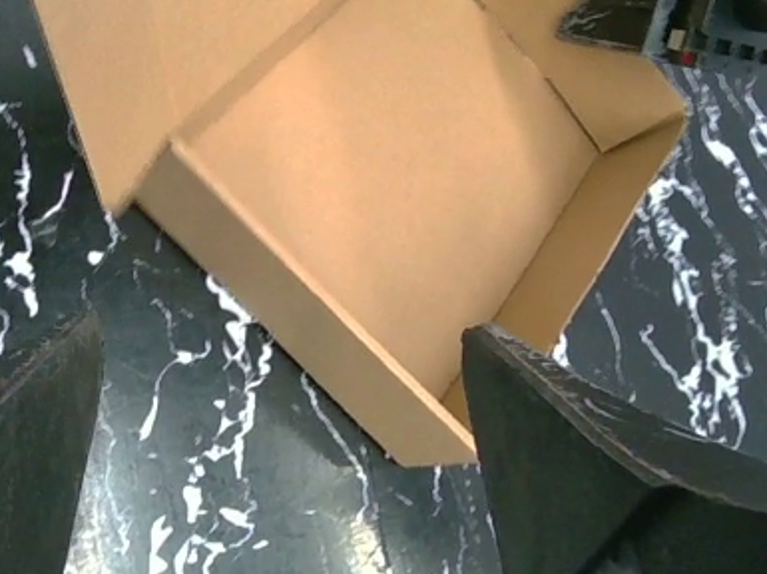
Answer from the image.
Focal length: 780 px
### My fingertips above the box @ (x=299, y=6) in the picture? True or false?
false

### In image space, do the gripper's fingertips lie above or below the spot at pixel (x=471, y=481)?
above

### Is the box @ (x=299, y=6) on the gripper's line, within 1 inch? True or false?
false

